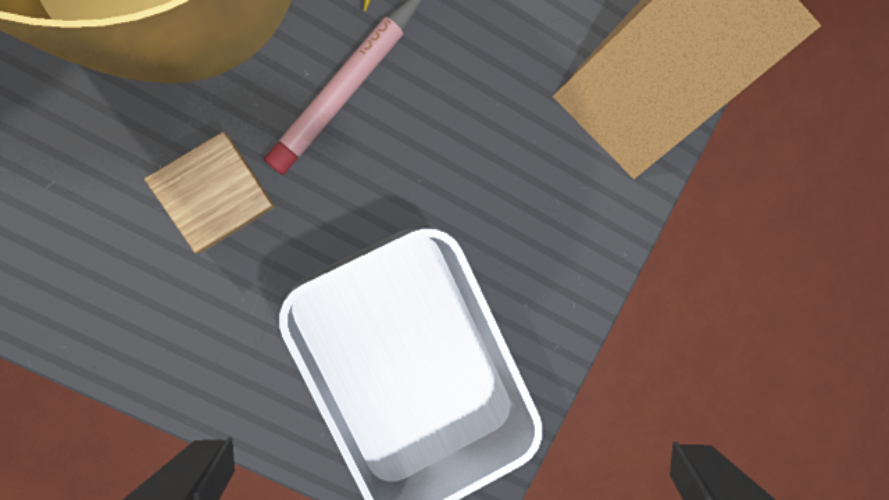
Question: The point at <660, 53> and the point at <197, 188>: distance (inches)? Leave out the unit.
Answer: 9

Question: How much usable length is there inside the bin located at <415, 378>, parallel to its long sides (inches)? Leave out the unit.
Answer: 4

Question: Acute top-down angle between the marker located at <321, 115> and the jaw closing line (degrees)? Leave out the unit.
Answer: 50

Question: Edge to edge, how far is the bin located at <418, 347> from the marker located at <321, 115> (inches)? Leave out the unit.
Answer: 2

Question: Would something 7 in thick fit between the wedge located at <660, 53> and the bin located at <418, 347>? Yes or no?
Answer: No

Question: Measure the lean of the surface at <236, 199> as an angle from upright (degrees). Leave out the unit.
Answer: 90

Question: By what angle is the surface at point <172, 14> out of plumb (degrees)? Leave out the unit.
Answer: 1

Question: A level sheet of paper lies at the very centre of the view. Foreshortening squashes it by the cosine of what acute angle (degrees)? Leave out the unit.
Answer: 10

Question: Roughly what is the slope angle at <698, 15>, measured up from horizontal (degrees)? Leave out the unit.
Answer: 33

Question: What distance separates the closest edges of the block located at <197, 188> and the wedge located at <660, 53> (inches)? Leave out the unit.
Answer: 6

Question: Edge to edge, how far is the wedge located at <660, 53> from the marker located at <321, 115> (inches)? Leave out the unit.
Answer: 3

